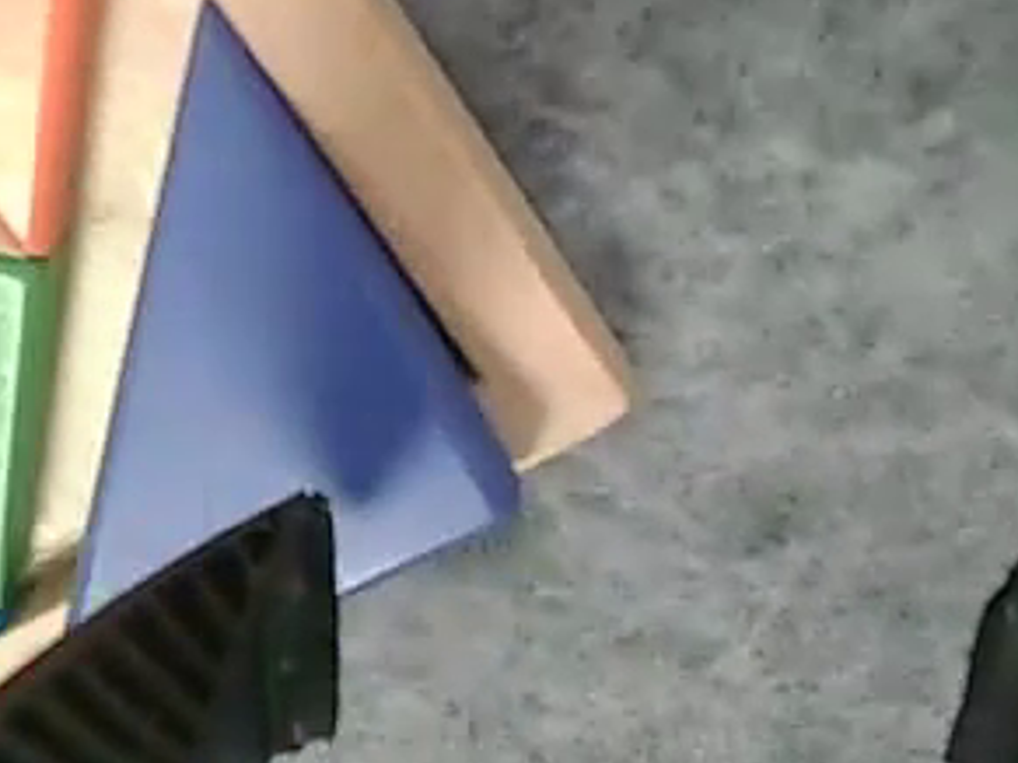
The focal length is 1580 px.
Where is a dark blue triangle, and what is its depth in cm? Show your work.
Pixel: (271, 358)
Edge pixels: (134, 310), (475, 386)
Size in the image = √((475 − 134)² + (386 − 310)²) = 349 px
Real size ≈ 3.0 cm
Distance from the camera = focal length × real size ÷ size in the image = 1580 × 3.0 ÷ 349 = 13.6 cm
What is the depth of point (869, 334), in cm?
14.4
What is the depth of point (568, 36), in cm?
13.2
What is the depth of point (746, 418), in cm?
14.9
